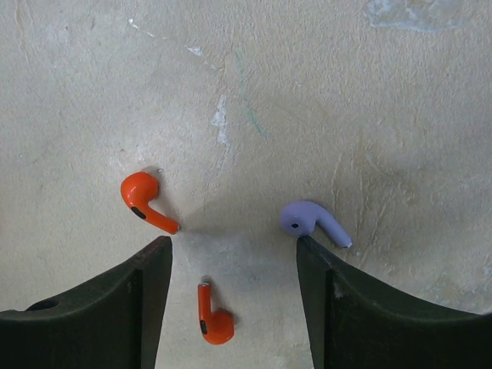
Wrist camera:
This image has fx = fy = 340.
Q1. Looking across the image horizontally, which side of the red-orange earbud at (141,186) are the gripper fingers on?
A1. right

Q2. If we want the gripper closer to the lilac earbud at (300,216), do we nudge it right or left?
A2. right

